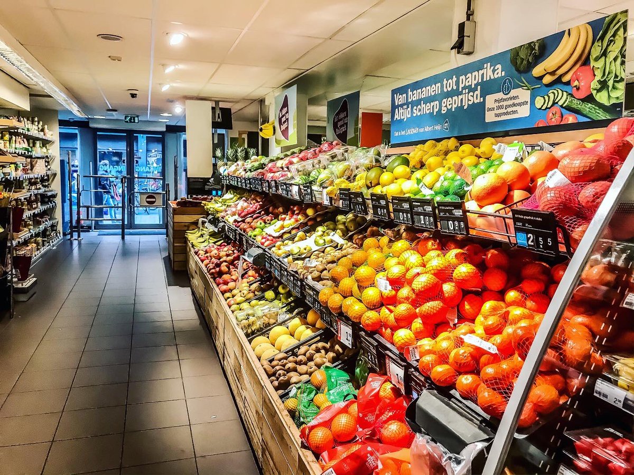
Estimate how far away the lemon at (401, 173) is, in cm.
244.5
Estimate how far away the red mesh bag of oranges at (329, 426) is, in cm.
194.9
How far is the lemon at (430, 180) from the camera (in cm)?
206.2
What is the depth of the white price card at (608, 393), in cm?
97.1
